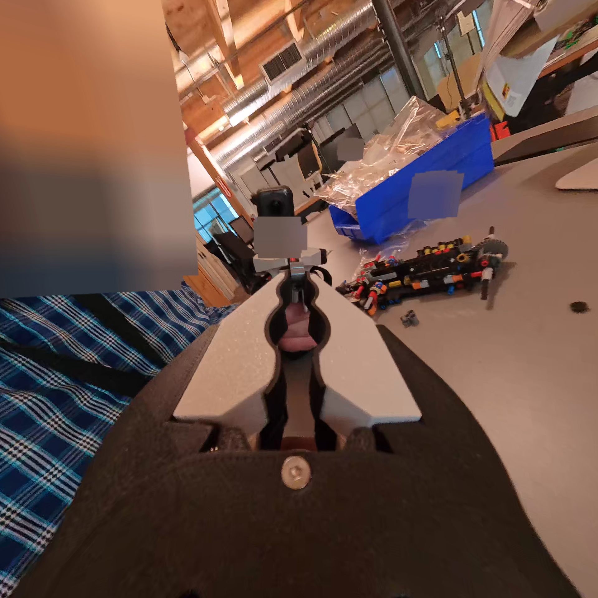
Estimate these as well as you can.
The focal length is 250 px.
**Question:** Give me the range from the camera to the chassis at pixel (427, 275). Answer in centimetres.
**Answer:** 26.7 centimetres

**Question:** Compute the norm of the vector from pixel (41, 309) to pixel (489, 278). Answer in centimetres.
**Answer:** 35.6 centimetres

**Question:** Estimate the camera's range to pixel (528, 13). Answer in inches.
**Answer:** 9.4 inches

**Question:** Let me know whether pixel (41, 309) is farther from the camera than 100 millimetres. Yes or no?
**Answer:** yes

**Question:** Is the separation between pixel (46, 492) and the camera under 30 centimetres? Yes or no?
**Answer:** yes

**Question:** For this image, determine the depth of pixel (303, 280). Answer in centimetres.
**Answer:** 13.8 centimetres

